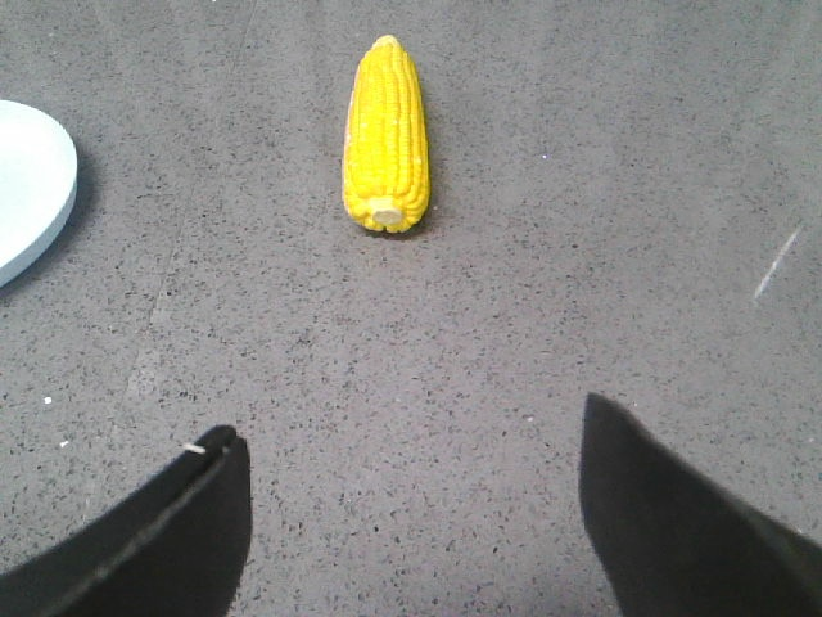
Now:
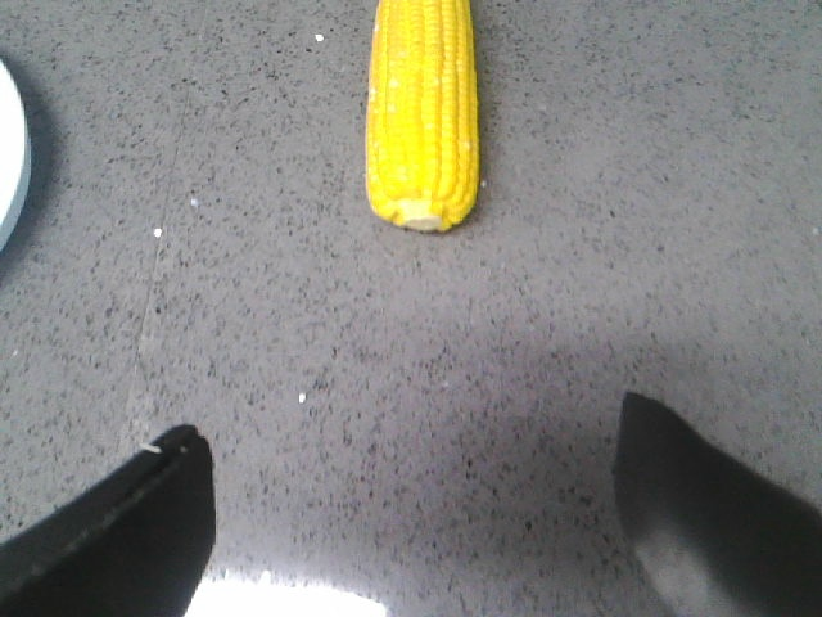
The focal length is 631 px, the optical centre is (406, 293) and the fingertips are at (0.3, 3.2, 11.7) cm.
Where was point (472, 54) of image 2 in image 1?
[421, 115]
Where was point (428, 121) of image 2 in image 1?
[389, 144]
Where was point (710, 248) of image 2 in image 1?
[614, 245]
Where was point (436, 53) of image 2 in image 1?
[394, 107]
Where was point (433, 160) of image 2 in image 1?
[393, 165]
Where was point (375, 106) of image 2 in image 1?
[350, 142]
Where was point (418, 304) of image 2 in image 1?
[384, 284]
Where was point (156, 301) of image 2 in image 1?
[168, 287]
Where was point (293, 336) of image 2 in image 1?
[281, 308]
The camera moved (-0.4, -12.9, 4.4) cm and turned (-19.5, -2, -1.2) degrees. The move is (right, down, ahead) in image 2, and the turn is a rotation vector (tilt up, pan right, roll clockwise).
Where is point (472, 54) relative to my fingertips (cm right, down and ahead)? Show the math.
Match in image 1: (421, 115)
Lens distortion: small
Corrected for the turn = (421, 115) rotated by (19.5, 2, 1.2) degrees = (455, -153)
Disparity in y = -153 - 54 = -207 px
Pixels from centre = -153 - 293 = -446 px
Depth = (focal length * move down - pixels from centre * move ahead) / disparity = (631 * (-12.9) - (-446) * 4.4) / (-207) = (-8139.9 - (-1962.4)) / (-207) = -6177.5 / (-207) = 29.8 cm
Right of the camera = (x - centre x) * depth / focal length = (472 - 406) * 29.8 / 631 = 3.1 cm
Down from the camera = (y - centre y) * depth / focal length = (54 - 293) * 29.8 / 631 = -11.3 cm
From the fingertips = (right, down, depth) - fingertips = (3.1, -11.3, 29.8) - (0.3, 3.2, 11.7) = (2.8, -14.5, 18.1) cm
Between the fingers? no
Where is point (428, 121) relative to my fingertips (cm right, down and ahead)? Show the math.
Match in image 1: (389, 144)
Lens distortion: small
Corrected for the turn = (389, 144) rotated by (19.5, 2, 1.2) degrees = (416, -114)
Disparity in y = -114 - 121 = -235 px
Pixels from centre = -114 - 293 = -407 px
Depth = (focal length * move down - pixels from centre * move ahead) / disparity = (631 * (-12.9) - (-407) * 4.4) / (-235) = (-8139.9 - (-1790.8)) / (-235) = -6349.1 / (-235) = 27.0 cm
Right of the camera = (x - centre x) * depth / focal length = (428 - 406) * 27.0 / 631 = 0.9 cm
Down from the camera = (y - centre y) * depth / focal length = (121 - 293) * 27.0 / 631 = -7.4 cm
From the fingertips = (right, down, depth) - fingertips = (0.9, -7.4, 27.0) - (0.3, 3.2, 11.7) = (0.6, -10.6, 15.3) cm
Between the fingers? no
